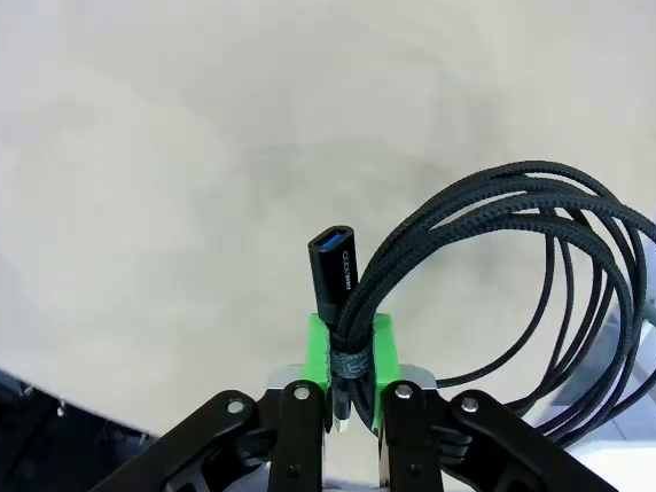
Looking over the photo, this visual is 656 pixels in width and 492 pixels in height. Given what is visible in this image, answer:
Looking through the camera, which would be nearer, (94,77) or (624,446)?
(94,77)

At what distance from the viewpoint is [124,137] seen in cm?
20.7

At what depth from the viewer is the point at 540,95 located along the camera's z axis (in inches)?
7.62

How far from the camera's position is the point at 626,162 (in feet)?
0.674

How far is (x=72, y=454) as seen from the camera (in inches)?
45.25

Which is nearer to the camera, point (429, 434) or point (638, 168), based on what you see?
point (429, 434)

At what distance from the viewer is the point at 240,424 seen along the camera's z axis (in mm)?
93

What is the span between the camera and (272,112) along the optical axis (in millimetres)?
202

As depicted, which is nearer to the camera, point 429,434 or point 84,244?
point 429,434

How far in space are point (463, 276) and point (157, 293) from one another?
0.188 meters

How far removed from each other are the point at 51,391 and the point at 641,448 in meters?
0.623

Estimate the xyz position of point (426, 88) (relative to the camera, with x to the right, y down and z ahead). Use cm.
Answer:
(4.9, -7.9, 19.6)

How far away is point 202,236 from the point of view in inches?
9.05

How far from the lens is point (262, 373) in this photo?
269 millimetres

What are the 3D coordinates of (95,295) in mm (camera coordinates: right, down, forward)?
(-156, 33, 248)

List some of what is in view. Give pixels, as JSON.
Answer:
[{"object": "coiled black cable", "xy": [516, 271]}]

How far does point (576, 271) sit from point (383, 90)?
0.167 metres

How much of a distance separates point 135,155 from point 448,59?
6.88 inches
